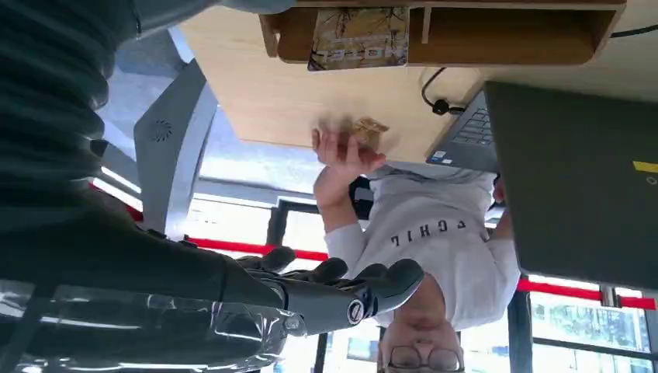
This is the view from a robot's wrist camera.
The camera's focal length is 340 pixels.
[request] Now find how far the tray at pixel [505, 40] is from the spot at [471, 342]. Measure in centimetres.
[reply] About 357.3 centimetres.
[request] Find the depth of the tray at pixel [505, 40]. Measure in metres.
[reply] About 0.205 metres.
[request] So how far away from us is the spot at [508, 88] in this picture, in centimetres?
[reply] About 40.9 centimetres.
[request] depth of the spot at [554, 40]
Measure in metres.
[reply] About 0.200 metres.
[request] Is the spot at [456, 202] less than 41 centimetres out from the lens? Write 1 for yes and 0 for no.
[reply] 0
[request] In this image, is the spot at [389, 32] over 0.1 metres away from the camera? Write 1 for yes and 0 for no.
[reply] 1
